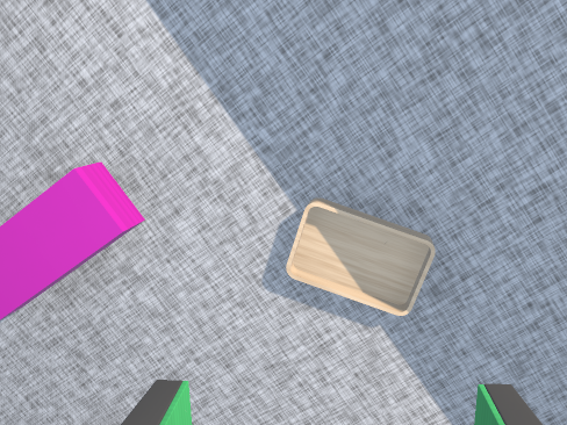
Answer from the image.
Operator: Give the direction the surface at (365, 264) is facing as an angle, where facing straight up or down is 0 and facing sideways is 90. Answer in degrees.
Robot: approx. 0°
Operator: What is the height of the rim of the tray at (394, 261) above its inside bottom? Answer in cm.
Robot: approx. 1.0 centimeters
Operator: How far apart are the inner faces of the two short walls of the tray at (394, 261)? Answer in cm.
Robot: approx. 7.3 centimeters
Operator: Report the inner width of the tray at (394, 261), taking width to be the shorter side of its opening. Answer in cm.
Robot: approx. 4.4 centimeters
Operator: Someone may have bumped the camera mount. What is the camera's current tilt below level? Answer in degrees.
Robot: approx. 72°
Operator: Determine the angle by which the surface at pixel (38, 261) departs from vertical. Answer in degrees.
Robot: approx. 90°
